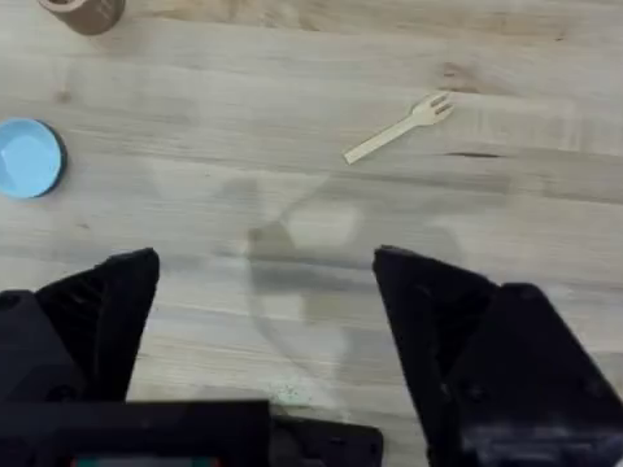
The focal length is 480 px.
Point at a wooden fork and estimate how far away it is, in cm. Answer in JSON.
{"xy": [431, 110], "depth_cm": 45.3}
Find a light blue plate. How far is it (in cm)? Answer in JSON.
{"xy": [21, 151], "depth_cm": 47.5}
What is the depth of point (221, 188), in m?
0.471
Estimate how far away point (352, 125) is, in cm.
46.1
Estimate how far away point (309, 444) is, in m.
0.460
